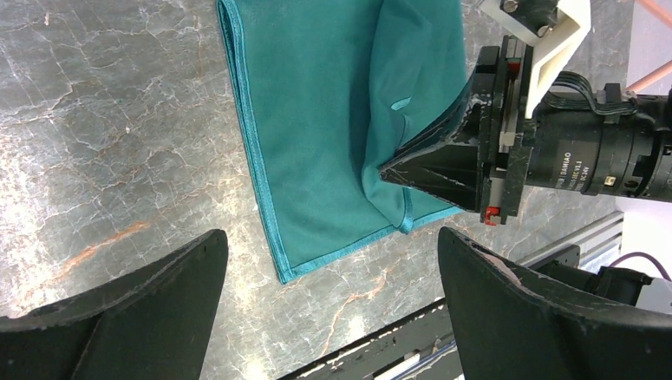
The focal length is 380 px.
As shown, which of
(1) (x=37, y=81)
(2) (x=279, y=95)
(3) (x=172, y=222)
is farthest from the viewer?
(2) (x=279, y=95)

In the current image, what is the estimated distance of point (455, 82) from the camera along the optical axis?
0.411m

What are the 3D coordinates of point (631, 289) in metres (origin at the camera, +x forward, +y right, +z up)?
(0.466, 0.371, -0.124)

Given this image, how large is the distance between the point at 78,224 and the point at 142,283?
0.608ft

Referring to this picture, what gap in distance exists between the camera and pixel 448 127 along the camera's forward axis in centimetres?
23.2

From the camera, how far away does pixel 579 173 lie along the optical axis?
0.660 feet

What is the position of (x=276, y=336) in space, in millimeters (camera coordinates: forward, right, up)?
(328, -53, -128)

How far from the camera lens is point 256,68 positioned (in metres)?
0.281

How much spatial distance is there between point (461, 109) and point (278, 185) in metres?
0.156

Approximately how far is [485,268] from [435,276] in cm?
35.8

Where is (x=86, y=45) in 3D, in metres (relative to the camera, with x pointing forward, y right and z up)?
(0.223, -0.150, 0.087)

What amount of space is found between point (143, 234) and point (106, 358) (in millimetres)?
207

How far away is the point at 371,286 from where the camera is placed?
1.262 ft

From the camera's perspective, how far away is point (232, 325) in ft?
0.997

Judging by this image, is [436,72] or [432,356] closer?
[436,72]

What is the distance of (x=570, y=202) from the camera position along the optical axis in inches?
24.08

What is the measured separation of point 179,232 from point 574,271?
553mm

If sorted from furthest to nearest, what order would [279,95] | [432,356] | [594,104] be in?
[432,356] > [279,95] > [594,104]

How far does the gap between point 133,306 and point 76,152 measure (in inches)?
7.67

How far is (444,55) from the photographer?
1.299ft

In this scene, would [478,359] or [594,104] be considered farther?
[594,104]

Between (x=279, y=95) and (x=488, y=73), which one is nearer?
(x=488, y=73)

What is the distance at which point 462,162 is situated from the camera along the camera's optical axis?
0.825 feet
